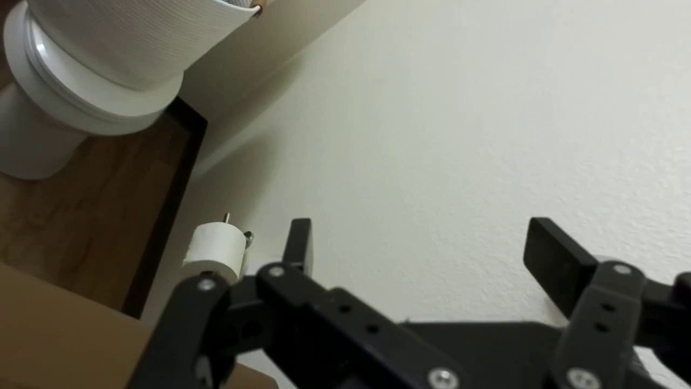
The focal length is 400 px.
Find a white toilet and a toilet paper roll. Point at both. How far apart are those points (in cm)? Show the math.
White toilet: pixel (63, 104), depth: about 82.7 cm
Toilet paper roll: pixel (214, 254), depth: about 81.9 cm
Gap in the image plane: about 44.6 cm
Depth gap = 82.7 - 81.9 = 0.8 cm
Straight-line distance = sqrt(gap in the image plane^2 + depth gap^2) = sqrt(44.6^2 + 0.8^2) = 44.6 cm
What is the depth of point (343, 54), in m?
1.287
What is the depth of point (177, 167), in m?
1.616
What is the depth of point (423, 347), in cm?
7.7
